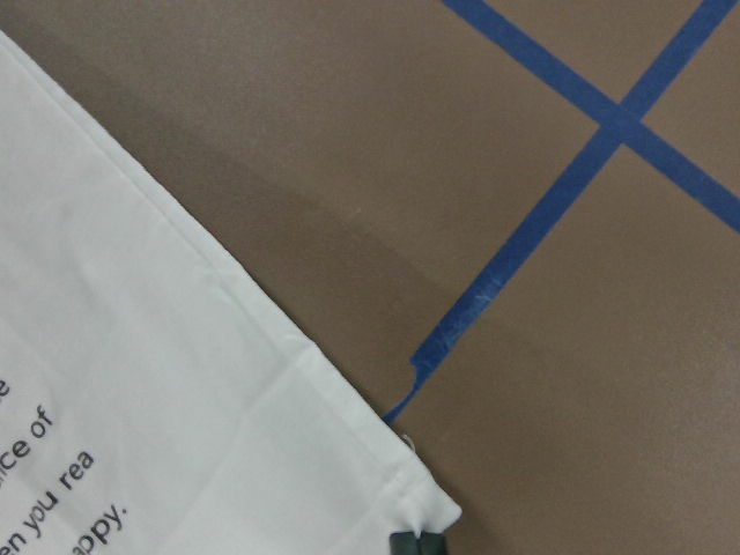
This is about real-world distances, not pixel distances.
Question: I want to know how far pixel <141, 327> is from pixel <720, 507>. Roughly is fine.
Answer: Approx. 9 inches

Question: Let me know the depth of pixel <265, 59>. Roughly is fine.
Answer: Approx. 8 inches

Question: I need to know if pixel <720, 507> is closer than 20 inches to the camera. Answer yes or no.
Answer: Yes

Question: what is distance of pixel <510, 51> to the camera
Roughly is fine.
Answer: Approx. 8 inches

